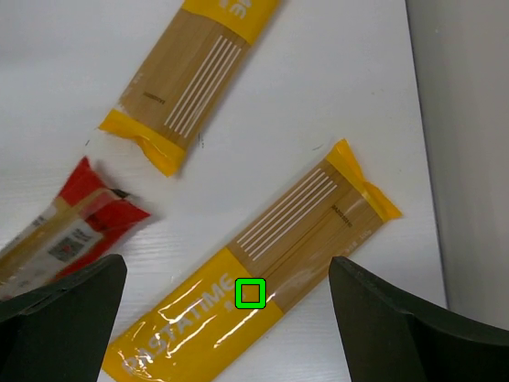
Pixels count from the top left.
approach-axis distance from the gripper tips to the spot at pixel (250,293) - 8 cm
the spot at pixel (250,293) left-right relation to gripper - right
